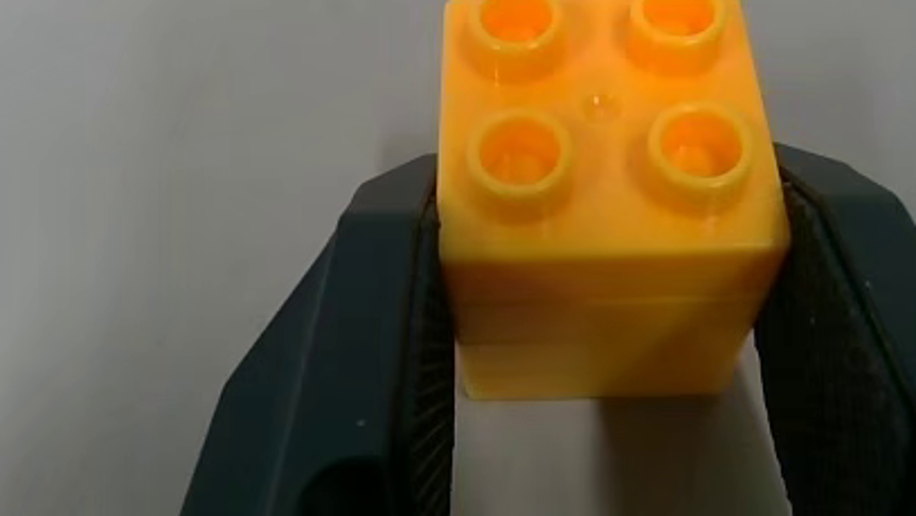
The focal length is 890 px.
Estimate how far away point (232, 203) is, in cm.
12.1
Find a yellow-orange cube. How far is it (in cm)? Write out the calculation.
Location: (615, 221)
Endpoints: (437, 192), (777, 182)
Apparent span = √((777 - 437)² + (192 - 182)²) = 340 px
True span ≈ 3.1 cm
Depth = focal length · true span / apparent span = 890 · 3.1 / 340 = 8.1 cm
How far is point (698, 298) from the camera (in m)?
0.084
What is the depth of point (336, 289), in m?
0.069
